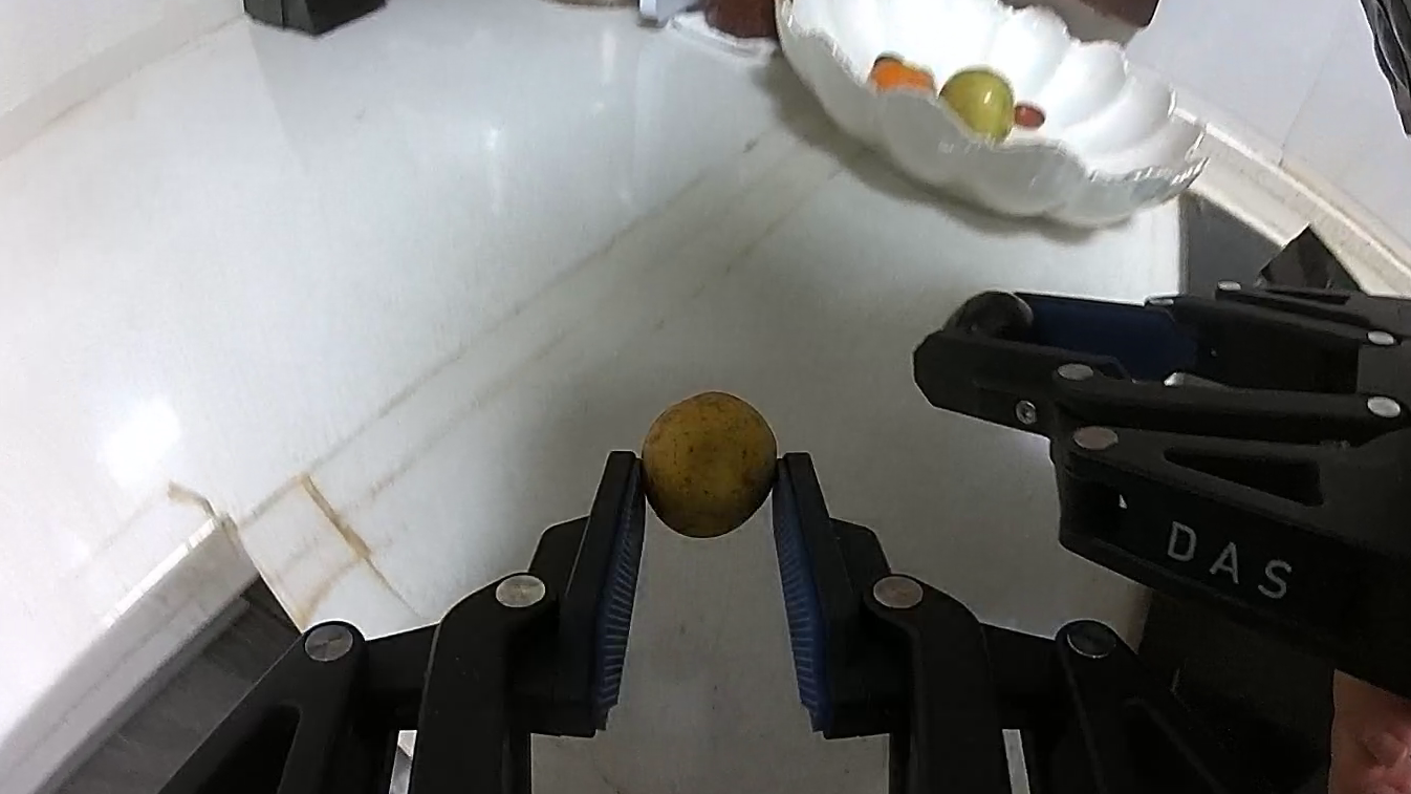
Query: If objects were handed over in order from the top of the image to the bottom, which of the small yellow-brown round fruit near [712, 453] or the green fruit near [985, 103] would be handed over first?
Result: the green fruit
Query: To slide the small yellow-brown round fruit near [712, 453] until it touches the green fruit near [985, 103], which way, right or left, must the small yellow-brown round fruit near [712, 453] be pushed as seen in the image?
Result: right
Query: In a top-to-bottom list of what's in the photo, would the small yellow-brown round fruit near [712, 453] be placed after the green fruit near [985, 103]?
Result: yes
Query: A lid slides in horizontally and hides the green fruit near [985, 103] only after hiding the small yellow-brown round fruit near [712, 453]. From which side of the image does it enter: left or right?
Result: left
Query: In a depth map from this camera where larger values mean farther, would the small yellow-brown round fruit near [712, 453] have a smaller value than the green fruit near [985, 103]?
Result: yes
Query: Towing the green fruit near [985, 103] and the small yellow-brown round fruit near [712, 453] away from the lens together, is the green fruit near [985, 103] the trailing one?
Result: no
